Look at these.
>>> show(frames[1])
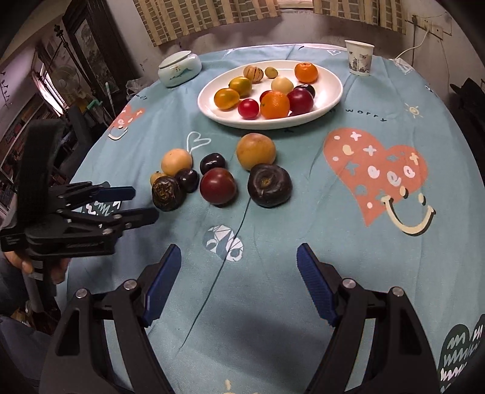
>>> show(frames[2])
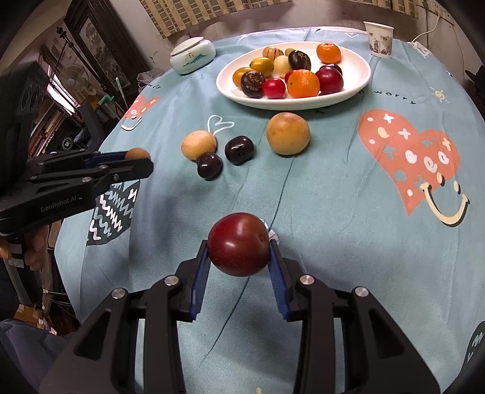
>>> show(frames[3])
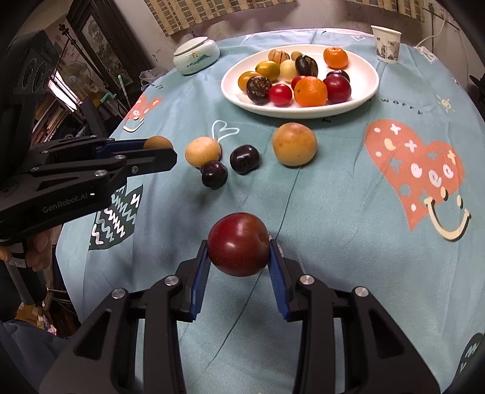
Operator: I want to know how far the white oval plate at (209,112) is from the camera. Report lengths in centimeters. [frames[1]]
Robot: The depth of the white oval plate at (209,112) is 26.7 cm.
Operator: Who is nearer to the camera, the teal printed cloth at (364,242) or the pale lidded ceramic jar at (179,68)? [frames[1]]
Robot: The teal printed cloth at (364,242) and the pale lidded ceramic jar at (179,68) differ in depth, and the closer of them is the teal printed cloth.
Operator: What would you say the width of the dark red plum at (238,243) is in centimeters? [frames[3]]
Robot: The breadth of the dark red plum at (238,243) is about 3.6 cm.
